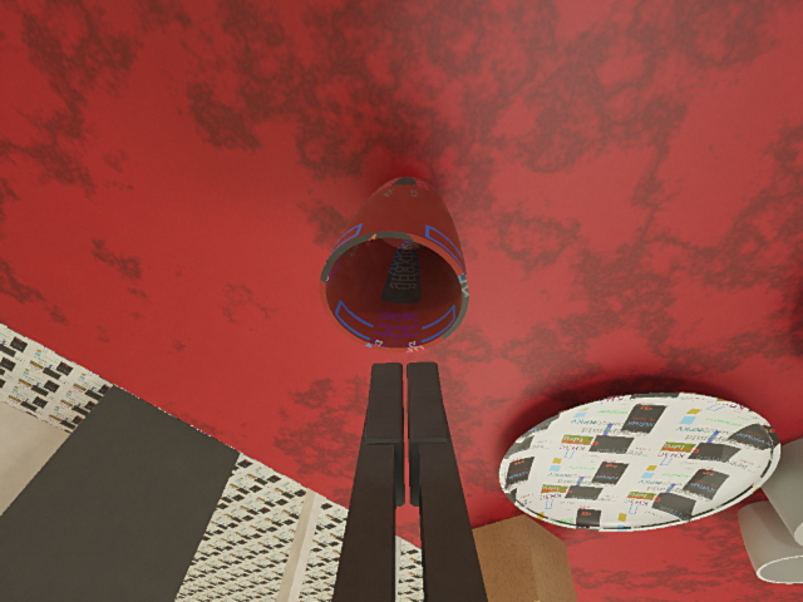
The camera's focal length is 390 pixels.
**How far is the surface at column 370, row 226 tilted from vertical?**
Roughly 1 degree

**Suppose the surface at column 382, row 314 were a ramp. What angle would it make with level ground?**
Roughly 86 degrees

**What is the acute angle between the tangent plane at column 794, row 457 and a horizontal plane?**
Roughly 90 degrees

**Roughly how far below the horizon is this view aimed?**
Roughly 52 degrees

